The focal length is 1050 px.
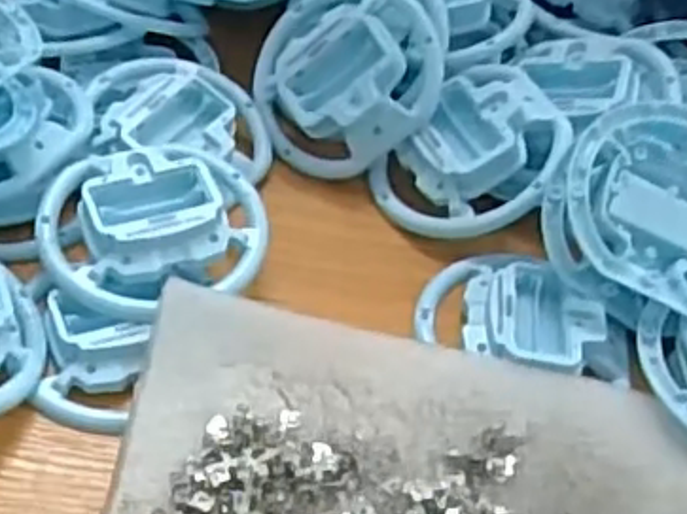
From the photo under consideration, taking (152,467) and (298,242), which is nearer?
(152,467)

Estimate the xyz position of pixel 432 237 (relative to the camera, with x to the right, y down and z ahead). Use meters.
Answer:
(0.044, -0.010, 0.535)

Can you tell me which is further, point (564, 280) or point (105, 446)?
point (564, 280)

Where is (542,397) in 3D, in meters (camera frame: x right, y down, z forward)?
(0.086, 0.061, 0.463)

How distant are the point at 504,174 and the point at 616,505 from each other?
0.571 feet

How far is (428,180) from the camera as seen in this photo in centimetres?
53.6

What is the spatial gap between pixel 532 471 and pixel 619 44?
245 mm

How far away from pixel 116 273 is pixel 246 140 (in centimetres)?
13.1

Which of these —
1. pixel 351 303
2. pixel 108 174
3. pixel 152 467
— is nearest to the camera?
pixel 152 467

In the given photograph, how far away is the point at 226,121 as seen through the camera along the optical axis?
536 mm

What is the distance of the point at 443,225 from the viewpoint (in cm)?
52.8

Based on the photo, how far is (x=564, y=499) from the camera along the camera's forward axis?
43.5 cm

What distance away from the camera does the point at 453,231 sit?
1.735 feet

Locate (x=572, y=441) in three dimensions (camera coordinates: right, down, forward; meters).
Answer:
(0.097, 0.079, 0.454)

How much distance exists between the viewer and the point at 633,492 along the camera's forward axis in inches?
17.41

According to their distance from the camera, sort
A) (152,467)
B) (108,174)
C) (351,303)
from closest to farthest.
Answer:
1. (152,467)
2. (108,174)
3. (351,303)

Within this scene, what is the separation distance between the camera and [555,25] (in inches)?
24.08

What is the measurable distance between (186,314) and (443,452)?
4.82 inches

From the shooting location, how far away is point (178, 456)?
0.421m

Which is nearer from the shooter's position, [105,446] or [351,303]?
[105,446]

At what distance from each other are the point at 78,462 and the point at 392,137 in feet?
0.752

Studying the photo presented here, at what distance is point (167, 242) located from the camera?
0.462 metres

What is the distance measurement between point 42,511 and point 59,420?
4.0cm
